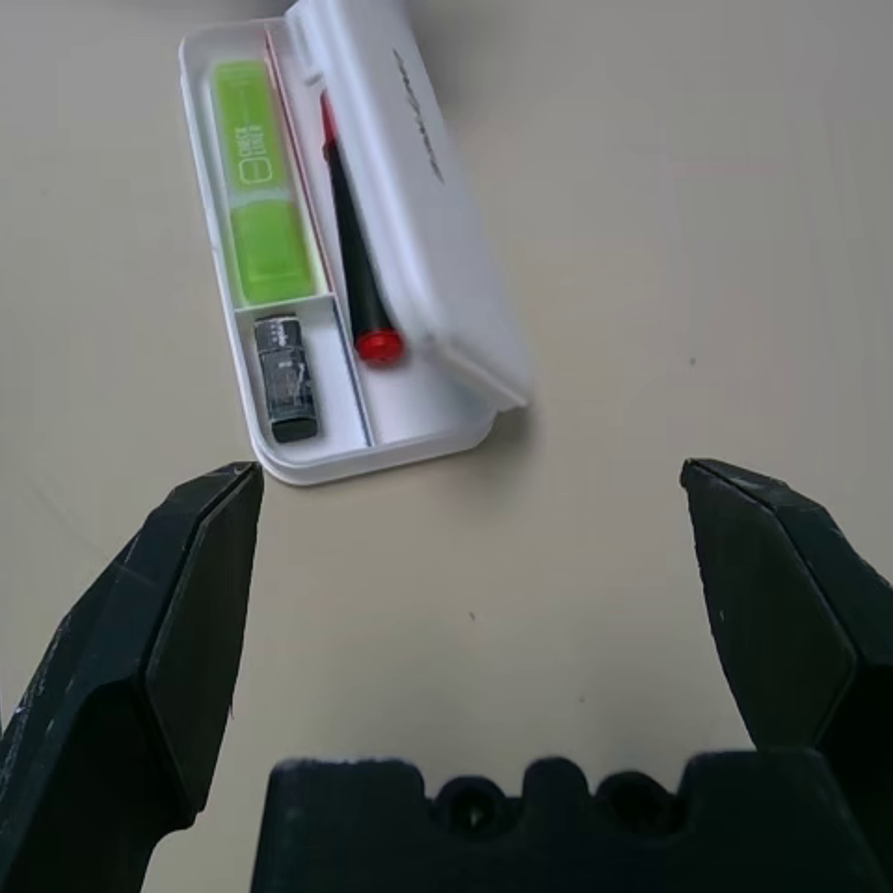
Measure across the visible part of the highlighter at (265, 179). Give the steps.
True size ≈ 2.3 cm
Endpoints: (227, 188), (289, 174)
Size in pixels = √((289 - 227)² + (188 - 174)²) = 64 px
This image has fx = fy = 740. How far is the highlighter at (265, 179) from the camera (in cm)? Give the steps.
Distance = focal length × true size / size in pixels = 740 × 2.3 / 64 = 26.6 cm
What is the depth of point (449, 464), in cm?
24.9
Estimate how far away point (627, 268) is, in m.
0.286
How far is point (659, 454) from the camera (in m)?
0.259
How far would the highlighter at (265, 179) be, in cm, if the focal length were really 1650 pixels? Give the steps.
Distance = focal length × true size / size in pixels = 1650 × 2.3 / 64 = 59.3 cm
